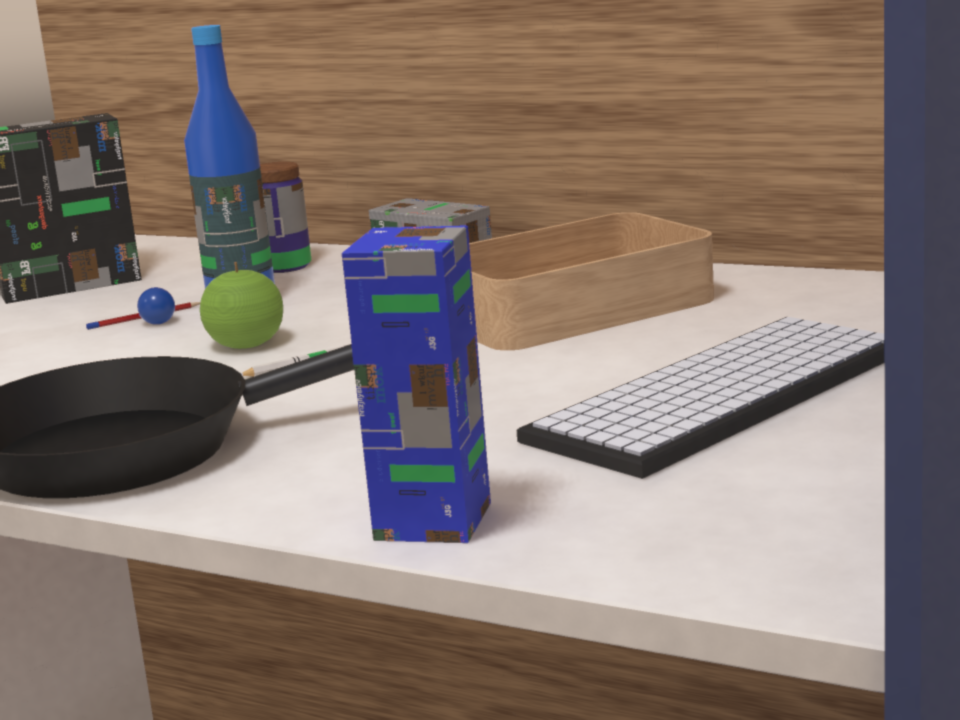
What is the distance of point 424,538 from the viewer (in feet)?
3.448

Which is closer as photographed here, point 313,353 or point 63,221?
point 313,353

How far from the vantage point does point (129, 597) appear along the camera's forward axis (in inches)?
123.42

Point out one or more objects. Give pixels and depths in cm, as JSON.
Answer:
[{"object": "pan", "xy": [129, 416], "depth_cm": 134.7}, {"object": "pencil", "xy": [133, 316], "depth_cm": 166.5}]

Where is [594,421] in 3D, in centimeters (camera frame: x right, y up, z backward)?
(8.9, -4.8, -120.4)

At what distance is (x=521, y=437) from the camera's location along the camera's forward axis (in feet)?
3.977

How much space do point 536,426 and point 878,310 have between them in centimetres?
44.7

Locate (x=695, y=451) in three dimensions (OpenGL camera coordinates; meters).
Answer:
(0.163, -0.069, -1.164)

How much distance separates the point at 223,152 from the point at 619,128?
436 mm

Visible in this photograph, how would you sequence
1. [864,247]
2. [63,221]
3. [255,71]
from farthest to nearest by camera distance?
[255,71]
[63,221]
[864,247]

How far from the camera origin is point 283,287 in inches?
69.02

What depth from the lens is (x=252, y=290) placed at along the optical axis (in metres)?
1.496

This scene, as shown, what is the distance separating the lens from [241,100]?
194.1cm

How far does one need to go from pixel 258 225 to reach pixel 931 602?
969mm

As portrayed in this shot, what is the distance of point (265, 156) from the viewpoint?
76.75 inches

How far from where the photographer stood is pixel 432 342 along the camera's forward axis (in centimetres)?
100.4

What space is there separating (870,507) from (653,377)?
28.6 centimetres
